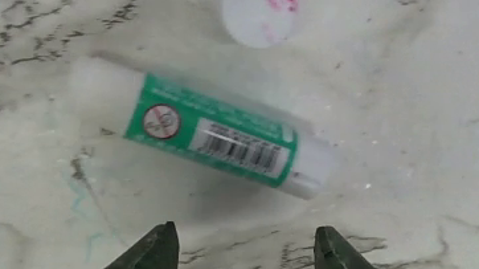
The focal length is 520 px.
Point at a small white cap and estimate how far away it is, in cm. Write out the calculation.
Pixel: (256, 0)
Endpoints: (217, 7), (298, 7)
Span in pixels = 298 - 217 = 81 px
Actual span ≈ 2.1 cm
Depth = focal length × actual span / span in pixels = 520 × 2.1 / 81 = 13.5 cm
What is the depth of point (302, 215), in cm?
18.2
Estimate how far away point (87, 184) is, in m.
0.16
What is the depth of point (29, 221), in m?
0.16
